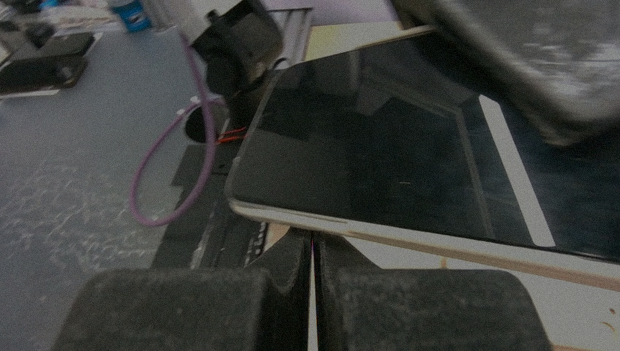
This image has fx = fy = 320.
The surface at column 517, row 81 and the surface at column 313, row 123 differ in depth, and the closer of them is the surface at column 517, row 81.
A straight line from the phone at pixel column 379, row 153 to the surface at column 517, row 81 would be 38 millimetres long.
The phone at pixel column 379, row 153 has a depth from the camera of 94 millimetres.
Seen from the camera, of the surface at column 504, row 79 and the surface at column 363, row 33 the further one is the surface at column 363, row 33.
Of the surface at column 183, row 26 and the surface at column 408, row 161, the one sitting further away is the surface at column 183, row 26.
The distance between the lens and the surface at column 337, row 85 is 118 millimetres.
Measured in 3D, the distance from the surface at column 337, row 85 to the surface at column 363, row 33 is 479 millimetres.
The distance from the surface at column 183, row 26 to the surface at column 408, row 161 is 303 millimetres.
